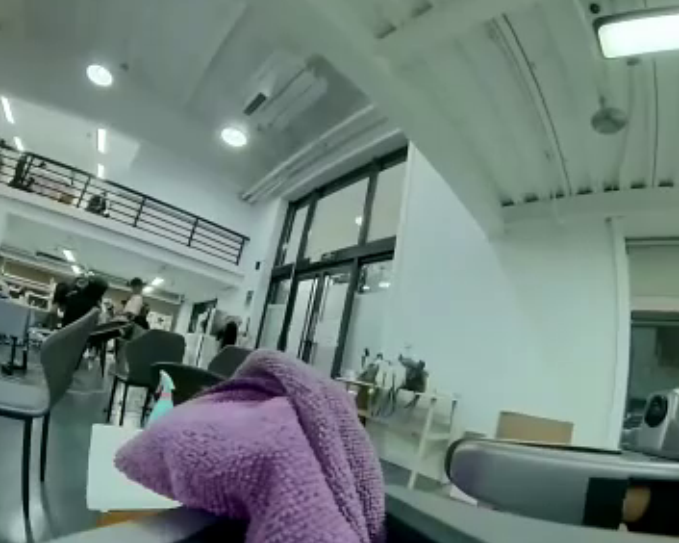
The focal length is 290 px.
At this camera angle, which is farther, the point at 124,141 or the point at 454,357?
the point at 124,141

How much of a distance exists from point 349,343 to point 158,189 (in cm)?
507.5

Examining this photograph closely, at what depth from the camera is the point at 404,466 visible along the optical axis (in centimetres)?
227.7

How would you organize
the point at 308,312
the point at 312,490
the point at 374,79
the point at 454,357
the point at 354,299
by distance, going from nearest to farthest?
the point at 312,490, the point at 374,79, the point at 454,357, the point at 354,299, the point at 308,312

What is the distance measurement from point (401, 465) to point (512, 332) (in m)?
1.621

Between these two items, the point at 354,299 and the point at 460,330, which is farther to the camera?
the point at 354,299

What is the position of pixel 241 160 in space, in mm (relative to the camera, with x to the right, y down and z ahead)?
(-2153, -2553, 6402)

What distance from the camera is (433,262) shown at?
127.30 inches

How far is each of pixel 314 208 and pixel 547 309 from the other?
4647 mm

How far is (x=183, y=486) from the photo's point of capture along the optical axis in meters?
0.059

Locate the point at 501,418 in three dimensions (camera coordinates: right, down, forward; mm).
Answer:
(1425, 1202, 2109)

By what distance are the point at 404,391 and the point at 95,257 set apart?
605.3cm

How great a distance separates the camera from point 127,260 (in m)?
5.248

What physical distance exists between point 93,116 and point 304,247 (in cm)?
486.0

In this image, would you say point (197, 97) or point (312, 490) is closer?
point (312, 490)

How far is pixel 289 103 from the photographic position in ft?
15.667

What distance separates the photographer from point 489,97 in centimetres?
175.6

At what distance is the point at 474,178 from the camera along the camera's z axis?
7.699 ft

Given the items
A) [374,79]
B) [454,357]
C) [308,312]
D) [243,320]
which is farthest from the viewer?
[243,320]

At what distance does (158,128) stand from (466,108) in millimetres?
5731

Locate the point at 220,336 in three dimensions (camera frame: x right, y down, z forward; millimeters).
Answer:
(-2516, 1288, 5709)

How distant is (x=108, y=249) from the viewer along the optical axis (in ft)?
16.005

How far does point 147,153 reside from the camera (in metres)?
5.391
